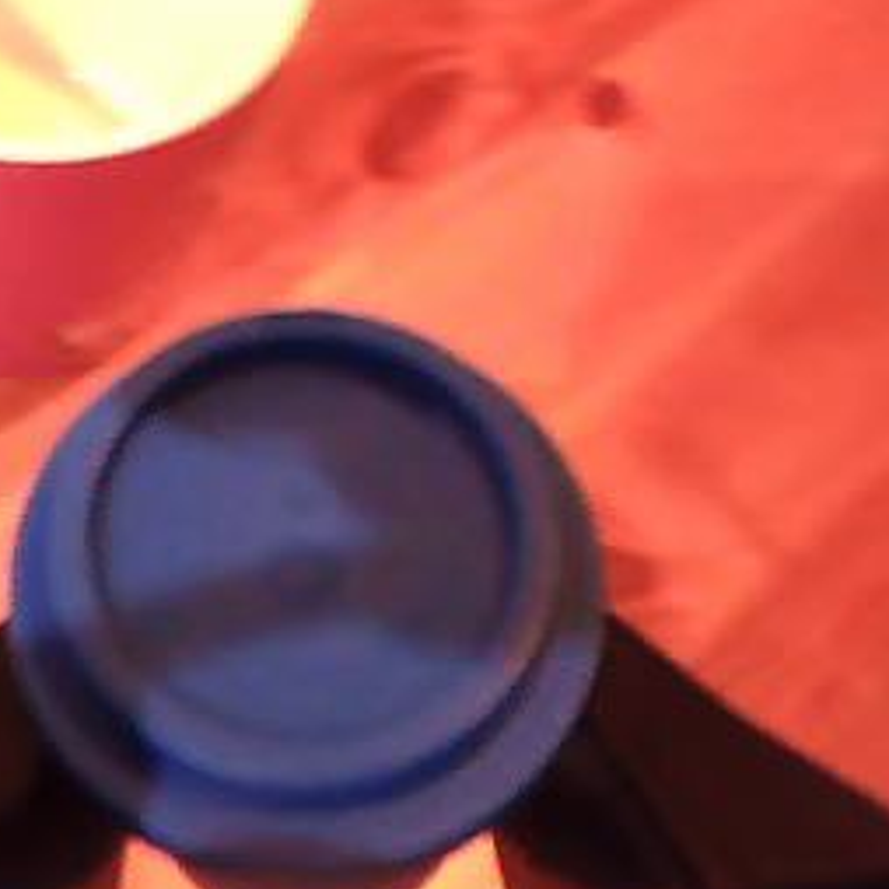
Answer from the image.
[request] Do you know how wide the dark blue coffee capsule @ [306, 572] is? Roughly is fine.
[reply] Around 0.04 m across.
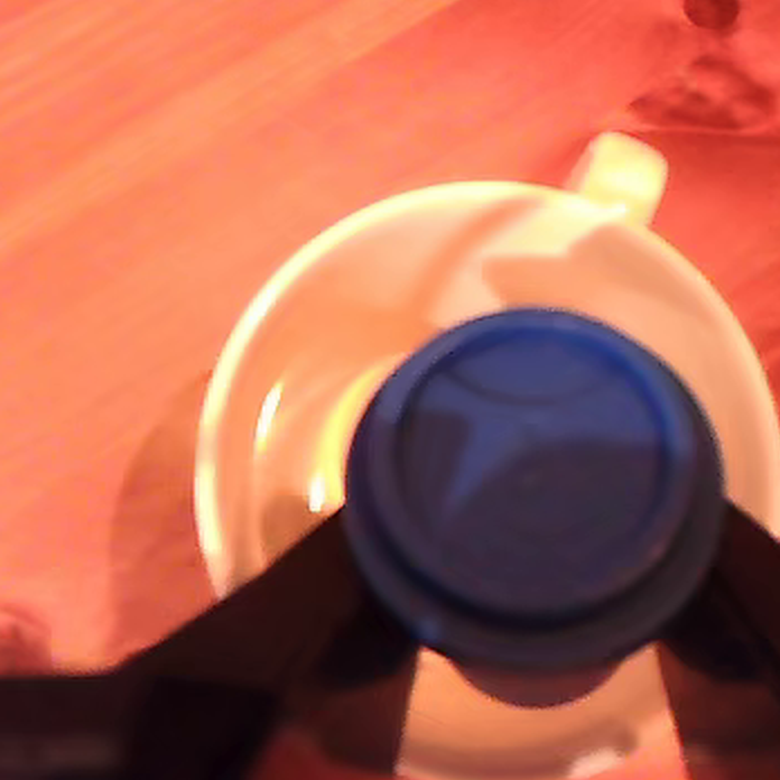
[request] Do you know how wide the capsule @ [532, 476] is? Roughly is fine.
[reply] Around 0.03 m across.
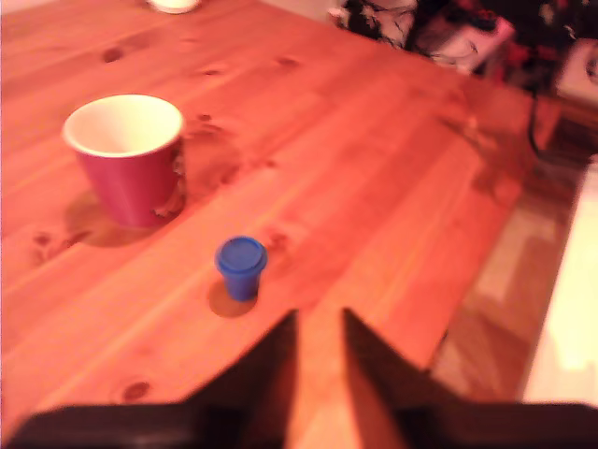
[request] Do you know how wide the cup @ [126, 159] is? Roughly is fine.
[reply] Around 0.08 m across.
